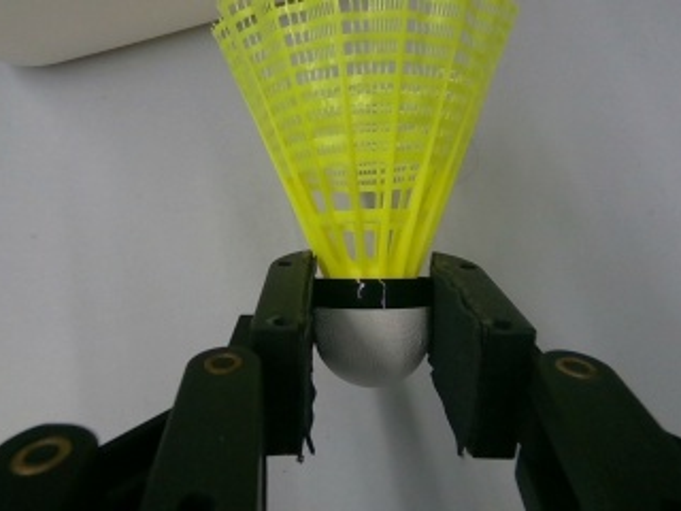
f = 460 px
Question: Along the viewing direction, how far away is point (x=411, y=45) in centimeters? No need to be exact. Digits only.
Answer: 8

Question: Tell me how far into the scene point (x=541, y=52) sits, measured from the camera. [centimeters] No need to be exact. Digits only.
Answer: 17

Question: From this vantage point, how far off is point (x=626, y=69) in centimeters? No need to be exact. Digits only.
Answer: 16

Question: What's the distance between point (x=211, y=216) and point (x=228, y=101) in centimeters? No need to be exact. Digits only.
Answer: 5

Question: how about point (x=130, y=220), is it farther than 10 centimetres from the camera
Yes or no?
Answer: yes

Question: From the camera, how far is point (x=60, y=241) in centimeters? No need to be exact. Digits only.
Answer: 16

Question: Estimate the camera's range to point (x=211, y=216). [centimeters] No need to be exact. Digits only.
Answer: 16

